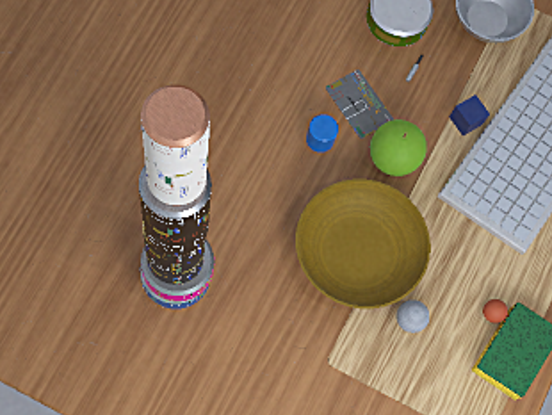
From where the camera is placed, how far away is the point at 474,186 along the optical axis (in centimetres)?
119.1

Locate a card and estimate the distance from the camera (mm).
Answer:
(358, 104), 1237 mm

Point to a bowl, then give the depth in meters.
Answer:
(494,6), 1.302 meters

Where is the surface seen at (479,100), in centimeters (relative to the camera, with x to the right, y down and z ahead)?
(26.2, -13.6, 121.7)

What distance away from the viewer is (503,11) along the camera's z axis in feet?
4.266

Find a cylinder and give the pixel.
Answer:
(321, 132)

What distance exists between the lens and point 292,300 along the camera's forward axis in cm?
113.6

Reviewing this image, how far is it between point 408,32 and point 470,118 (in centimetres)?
14.2

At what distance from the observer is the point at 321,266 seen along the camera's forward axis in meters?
1.144

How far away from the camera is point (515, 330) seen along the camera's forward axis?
1.118m

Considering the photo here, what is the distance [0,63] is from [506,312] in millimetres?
715

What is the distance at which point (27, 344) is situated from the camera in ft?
3.562

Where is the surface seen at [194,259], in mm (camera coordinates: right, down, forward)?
(-87, 56, 990)

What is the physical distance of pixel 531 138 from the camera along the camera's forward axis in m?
1.223

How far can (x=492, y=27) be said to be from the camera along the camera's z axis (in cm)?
129.0

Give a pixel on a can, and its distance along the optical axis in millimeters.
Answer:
(175,143), 708 millimeters
